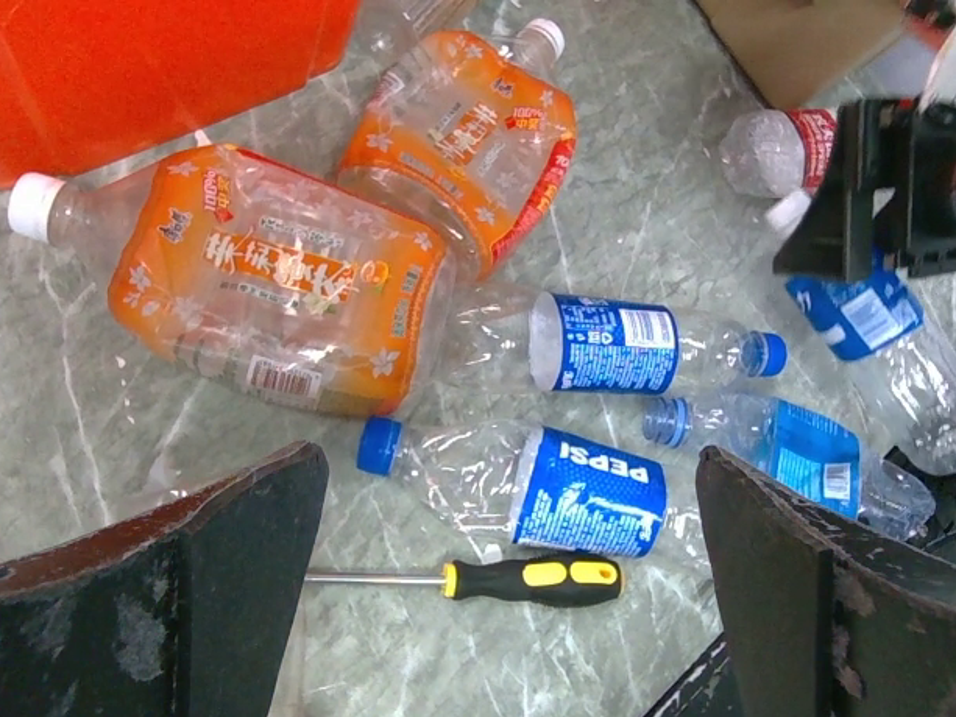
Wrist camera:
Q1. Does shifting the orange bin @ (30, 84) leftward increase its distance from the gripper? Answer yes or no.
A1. Yes

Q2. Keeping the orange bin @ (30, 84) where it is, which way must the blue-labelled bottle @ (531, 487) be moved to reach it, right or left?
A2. Left

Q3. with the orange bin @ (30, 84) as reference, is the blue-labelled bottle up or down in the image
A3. Down

